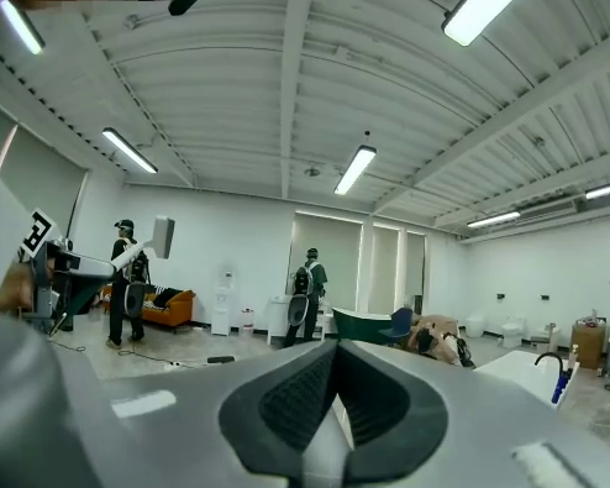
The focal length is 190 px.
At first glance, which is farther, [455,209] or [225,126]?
[455,209]

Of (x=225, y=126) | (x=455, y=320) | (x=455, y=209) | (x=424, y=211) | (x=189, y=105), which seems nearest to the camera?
(x=189, y=105)

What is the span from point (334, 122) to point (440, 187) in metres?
2.117

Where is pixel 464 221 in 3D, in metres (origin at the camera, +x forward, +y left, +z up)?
(3.480, -3.801, 0.573)

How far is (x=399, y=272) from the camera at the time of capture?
3.940 m

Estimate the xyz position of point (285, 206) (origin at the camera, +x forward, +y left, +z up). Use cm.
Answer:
(384.2, 40.1, 75.9)

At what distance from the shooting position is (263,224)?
374.0cm

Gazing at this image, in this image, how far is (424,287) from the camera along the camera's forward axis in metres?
3.939

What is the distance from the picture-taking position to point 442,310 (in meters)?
3.758

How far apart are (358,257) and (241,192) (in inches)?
108.98

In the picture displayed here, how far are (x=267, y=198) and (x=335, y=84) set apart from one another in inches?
107.11

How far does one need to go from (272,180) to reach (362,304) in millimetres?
3066

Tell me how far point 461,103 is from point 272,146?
2.214m

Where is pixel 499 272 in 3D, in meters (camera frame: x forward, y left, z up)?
(2.959, -4.552, -0.665)

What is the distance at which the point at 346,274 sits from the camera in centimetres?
387.2

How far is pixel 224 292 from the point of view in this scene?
3.190 meters

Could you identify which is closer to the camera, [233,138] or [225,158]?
[233,138]

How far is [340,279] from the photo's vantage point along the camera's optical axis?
3838mm

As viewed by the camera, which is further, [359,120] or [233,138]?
[233,138]

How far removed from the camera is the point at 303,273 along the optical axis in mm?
2797

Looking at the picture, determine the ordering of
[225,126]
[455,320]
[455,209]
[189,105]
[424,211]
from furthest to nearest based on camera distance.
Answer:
[424,211] → [455,209] → [455,320] → [225,126] → [189,105]

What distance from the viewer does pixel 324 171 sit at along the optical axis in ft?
7.902

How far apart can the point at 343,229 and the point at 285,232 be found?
1.256m
